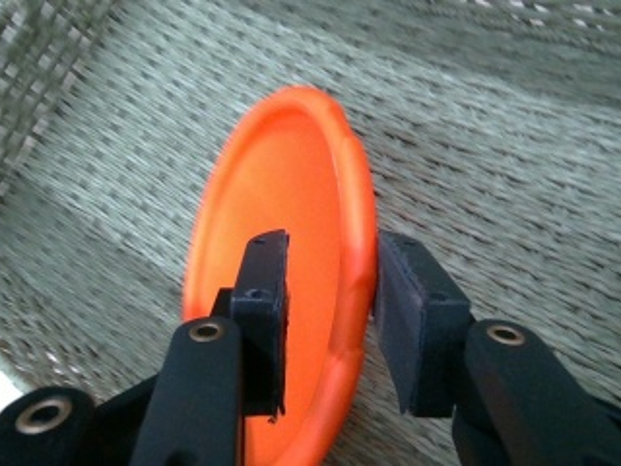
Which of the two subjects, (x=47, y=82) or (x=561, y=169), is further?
(x=47, y=82)

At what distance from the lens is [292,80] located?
0.796 ft

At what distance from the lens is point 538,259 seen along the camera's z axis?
0.185 meters

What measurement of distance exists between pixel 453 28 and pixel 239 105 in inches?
4.84

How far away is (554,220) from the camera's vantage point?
0.187 meters

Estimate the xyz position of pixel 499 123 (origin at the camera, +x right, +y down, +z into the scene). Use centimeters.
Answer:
(8.9, -5.2, 20.3)

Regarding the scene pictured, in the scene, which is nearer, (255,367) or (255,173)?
(255,367)

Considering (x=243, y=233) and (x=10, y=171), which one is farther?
(x=10, y=171)

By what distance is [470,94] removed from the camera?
0.689 feet

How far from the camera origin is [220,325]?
0.235 ft

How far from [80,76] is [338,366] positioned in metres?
0.301

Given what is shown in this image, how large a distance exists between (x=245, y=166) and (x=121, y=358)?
133 millimetres

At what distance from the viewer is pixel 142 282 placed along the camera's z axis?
0.791 feet

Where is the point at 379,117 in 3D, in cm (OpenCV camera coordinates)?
(3.6, -6.0, 22.1)

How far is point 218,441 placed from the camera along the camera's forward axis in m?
0.049

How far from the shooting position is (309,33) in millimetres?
246

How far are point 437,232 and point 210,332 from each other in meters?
0.150
